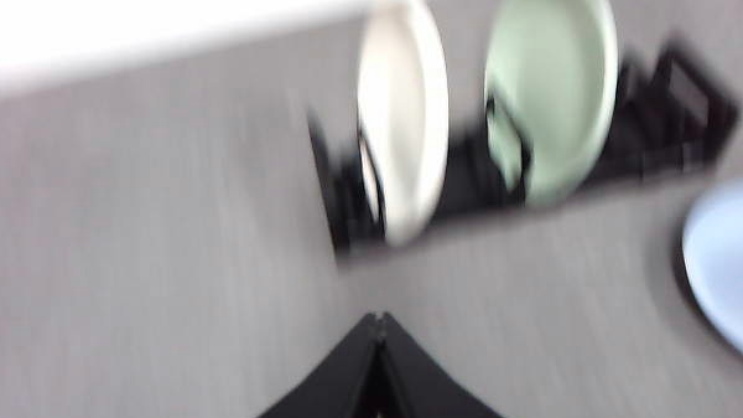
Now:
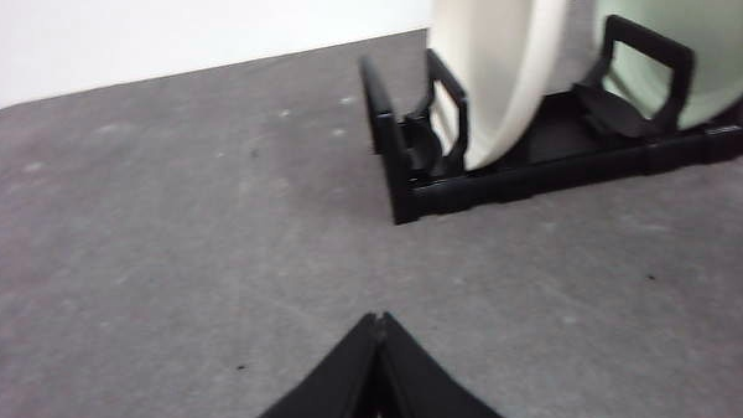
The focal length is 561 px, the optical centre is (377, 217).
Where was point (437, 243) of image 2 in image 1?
[366, 279]
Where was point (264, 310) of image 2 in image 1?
[257, 335]
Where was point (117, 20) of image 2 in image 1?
[75, 22]
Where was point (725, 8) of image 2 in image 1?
[559, 112]
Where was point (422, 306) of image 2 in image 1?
hidden
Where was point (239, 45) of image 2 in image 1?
[190, 35]
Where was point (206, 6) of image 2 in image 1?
[156, 6]
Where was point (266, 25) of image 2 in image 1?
[213, 18]
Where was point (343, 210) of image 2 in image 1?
[301, 244]
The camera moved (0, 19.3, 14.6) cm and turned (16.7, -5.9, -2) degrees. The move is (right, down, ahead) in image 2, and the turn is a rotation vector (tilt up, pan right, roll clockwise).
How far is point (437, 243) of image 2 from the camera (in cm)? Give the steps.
In image 1: (366, 279)
Lens distortion: small
With the camera's turn undone = (366, 279) rotated by (-16.7, 5.9, 2) degrees = (420, 456)
Shift in y = 456 - 243 = 213 px
Pixels from centre = 456 - 217 = 239 px
Depth = (focal length * move down - pixels from centre * move ahead) / shift = (561 * 19.3 - 239 * 14.6) / 213 = (10827.3 - 3489.4) / 213 = 7337.9 / 213 = 34.5 cm
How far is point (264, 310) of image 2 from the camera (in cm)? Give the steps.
In image 1: (257, 335)
Lens distortion: small
With the camera's turn undone = (257, 335) rotated by (-16.7, 5.9, 2) degrees = (299, 515)
Shift in y = 515 - 310 = 205 px
Pixels from centre = 515 - 217 = 298 px
Depth = (focal length * move down - pixels from centre * move ahead) / shift = (561 * 19.3 - 298 * 14.6) / 205 = (10827.3 - 4350.8) / 205 = 6476.5 / 205 = 31.6 cm
